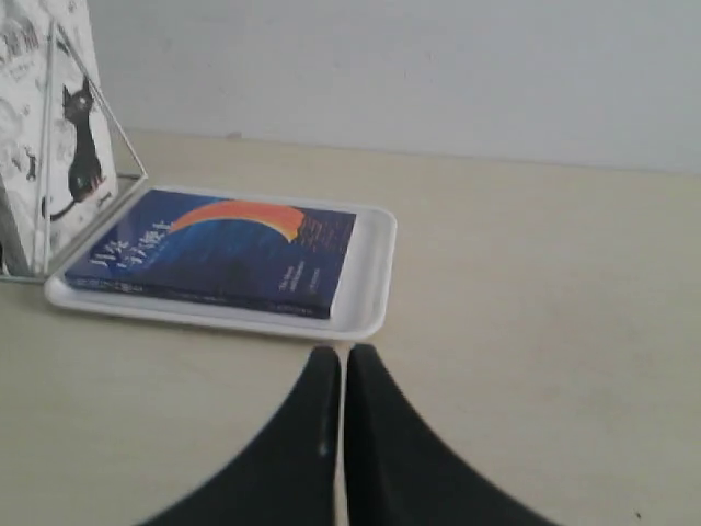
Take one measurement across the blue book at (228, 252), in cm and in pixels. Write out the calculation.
True size: about 21.1 cm
Opposite edges: (102, 237), (341, 266)
Apparent size = sqrt((341 - 102)^2 + (266 - 237)^2) = 241 px
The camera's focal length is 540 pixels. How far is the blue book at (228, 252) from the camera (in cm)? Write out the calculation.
Distance = focal length * true size / apparent size = 540 * 21.1 / 241 = 47.3 cm
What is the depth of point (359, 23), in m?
0.602
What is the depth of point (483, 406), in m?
0.340
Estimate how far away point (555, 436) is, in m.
0.323
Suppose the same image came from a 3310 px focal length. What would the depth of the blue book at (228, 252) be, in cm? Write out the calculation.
Distance = focal length * true size / apparent size = 3310 * 21.1 / 241 = 289.8 cm
